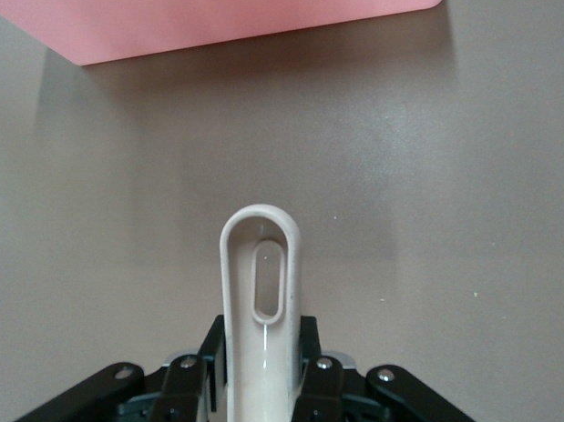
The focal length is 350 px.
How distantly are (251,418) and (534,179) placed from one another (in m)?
0.204

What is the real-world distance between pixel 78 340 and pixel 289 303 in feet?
0.643

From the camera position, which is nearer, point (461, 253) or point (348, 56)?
point (461, 253)

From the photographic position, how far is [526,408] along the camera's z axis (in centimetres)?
18.3

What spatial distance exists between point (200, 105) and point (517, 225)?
0.227 m

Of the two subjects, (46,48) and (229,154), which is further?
(46,48)

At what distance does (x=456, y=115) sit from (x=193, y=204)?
185mm

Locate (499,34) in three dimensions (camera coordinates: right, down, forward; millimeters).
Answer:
(143, -117, 230)

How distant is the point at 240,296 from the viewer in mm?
140

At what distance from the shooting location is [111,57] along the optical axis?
0.945ft

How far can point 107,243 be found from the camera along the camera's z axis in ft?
0.850

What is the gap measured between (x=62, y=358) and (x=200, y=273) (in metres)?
0.118

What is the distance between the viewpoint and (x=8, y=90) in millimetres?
313

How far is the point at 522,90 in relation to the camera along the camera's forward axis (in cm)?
21.9

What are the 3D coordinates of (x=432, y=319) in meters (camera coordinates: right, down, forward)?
(0.088, 0.063, 0.202)

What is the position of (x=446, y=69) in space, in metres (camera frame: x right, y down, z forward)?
(0.109, -0.094, 0.233)

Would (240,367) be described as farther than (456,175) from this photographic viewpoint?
No

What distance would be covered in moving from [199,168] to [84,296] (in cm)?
12.4

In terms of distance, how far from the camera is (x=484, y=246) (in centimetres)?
20.5

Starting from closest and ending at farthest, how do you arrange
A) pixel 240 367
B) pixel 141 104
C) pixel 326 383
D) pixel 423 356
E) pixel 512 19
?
pixel 326 383
pixel 240 367
pixel 423 356
pixel 512 19
pixel 141 104

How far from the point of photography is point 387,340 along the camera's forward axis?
0.205 m

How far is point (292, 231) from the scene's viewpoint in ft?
0.415

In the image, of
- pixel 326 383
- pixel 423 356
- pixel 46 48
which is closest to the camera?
pixel 326 383
